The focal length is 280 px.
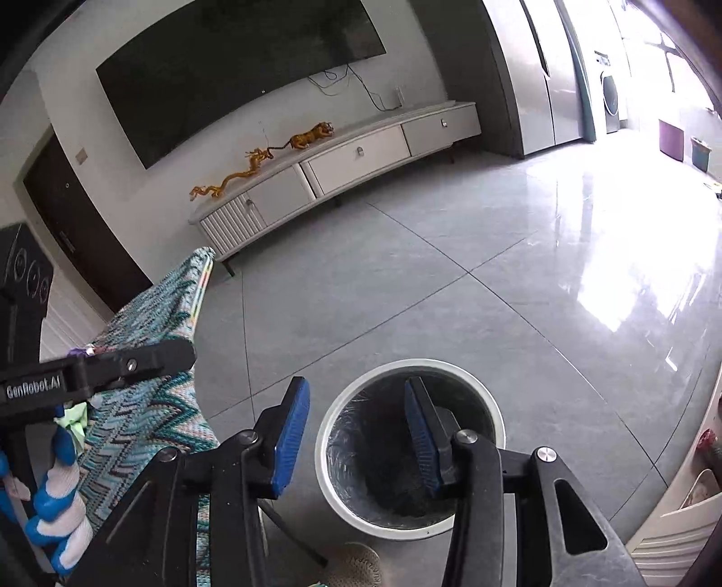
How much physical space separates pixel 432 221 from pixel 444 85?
129.7 cm

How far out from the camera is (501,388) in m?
0.570

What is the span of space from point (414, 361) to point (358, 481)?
21.8cm

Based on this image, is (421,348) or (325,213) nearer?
(421,348)

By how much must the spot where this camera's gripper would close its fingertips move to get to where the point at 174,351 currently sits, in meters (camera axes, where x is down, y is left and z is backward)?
(-0.015, 0.105, -0.004)

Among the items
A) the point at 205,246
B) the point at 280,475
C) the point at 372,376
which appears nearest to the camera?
the point at 280,475

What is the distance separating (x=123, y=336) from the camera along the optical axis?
14.61 inches

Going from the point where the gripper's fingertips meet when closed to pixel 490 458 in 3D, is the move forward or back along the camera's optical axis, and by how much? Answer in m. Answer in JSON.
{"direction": "back", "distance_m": 0.062}

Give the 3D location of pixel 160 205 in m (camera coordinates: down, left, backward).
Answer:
(-0.660, 1.187, -1.278)

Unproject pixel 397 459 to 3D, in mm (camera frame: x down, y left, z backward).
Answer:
(270, -75, -464)

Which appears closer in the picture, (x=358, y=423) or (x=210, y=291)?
(x=358, y=423)

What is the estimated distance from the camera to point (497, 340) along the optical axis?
2.156 ft

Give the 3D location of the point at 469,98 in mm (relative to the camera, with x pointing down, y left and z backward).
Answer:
(-1421, -740, -1297)

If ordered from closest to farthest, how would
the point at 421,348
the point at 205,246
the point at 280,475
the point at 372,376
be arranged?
the point at 280,475
the point at 372,376
the point at 421,348
the point at 205,246

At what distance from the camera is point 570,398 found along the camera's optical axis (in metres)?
0.476

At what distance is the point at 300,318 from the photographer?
98.9 centimetres

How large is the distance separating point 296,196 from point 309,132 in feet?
1.292

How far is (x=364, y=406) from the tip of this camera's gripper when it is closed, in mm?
311

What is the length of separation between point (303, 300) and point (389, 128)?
3.481 feet

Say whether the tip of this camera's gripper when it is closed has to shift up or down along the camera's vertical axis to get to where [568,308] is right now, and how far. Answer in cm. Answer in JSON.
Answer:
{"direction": "up", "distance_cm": 5.5}

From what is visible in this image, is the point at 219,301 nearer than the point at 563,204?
No

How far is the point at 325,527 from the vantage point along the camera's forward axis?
0.479 meters

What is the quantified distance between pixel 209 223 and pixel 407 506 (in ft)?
4.721

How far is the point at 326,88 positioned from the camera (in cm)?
124.6

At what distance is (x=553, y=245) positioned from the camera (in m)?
0.791

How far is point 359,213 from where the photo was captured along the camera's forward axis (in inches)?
55.02

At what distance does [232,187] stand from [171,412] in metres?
1.403
